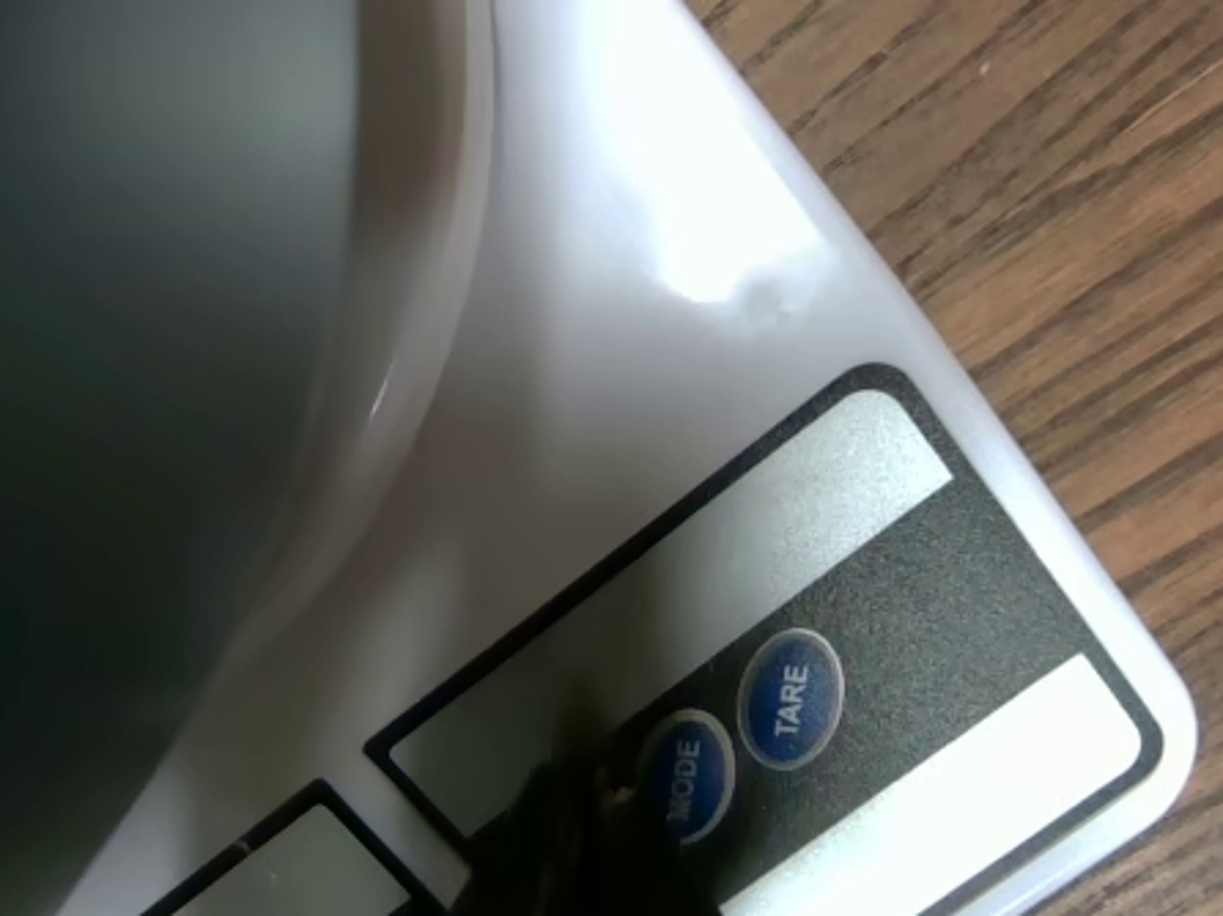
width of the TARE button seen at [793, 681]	11 mm
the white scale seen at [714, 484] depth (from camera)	90 mm
